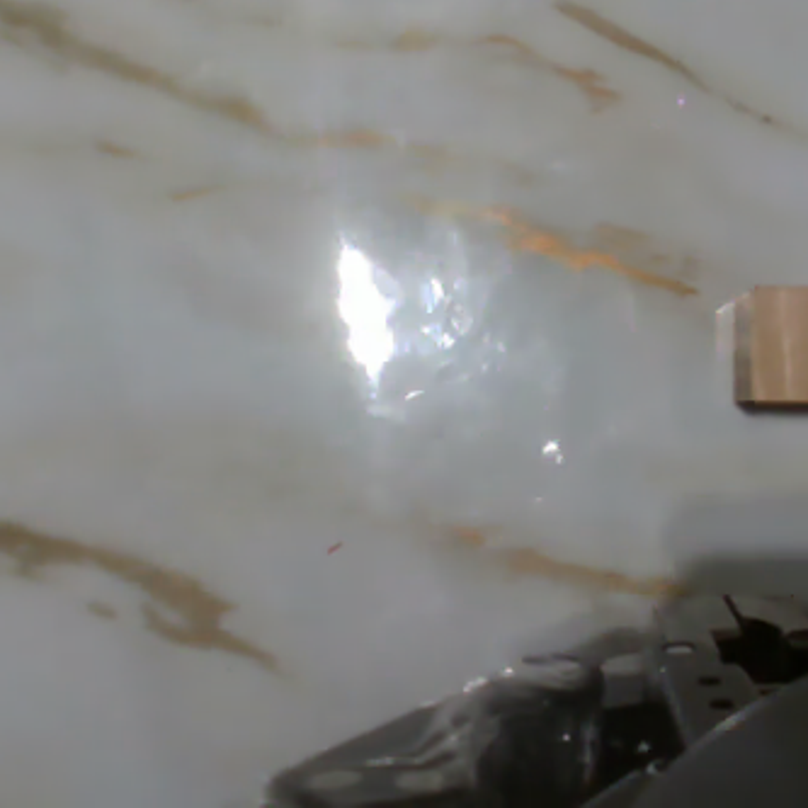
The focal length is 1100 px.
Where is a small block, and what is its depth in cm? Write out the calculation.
Location: (801, 345)
Edge pixels: (800, 287), (800, 406)
Apparent span = 406 - 287 = 119 px
Real span: about 3.1 cm
Depth = focal length * real span / apparent span = 1100 * 3.1 / 119 = 28.7 cm
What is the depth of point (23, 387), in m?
0.315
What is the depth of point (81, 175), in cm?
31.7
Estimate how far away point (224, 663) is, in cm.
31.0
